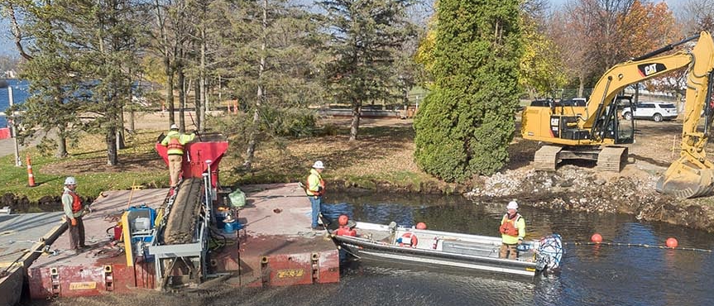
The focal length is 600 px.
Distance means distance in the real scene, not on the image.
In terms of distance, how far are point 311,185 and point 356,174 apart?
9.72 m

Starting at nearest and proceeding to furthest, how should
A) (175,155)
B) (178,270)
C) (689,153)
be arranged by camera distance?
(178,270) < (175,155) < (689,153)

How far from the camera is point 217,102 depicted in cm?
2326

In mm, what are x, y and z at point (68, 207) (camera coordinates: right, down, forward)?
(-5946, 1112, 12512)

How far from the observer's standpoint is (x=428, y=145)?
2347 centimetres

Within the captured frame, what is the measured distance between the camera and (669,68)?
740 inches

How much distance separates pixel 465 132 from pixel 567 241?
272 inches

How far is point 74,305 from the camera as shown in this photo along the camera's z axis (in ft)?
39.2

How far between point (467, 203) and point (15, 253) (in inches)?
552

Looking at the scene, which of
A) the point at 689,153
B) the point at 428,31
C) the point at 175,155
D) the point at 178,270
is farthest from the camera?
the point at 428,31

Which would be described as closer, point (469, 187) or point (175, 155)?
point (175, 155)

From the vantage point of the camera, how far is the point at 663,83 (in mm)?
48914

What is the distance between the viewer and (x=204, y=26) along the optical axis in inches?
951

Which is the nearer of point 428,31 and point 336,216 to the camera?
point 336,216

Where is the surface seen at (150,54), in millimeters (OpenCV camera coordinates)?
(-10311, -4945, 30108)

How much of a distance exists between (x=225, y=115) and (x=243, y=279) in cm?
1235

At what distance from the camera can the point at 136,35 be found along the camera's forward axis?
23.0 metres

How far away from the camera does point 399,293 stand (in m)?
12.7

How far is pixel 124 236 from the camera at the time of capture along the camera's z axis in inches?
462

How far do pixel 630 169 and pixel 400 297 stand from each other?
532 inches

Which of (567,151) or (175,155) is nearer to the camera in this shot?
(175,155)

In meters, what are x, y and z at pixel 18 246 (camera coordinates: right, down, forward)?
(-7.57, 2.10, 13.61)

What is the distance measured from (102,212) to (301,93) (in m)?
8.86
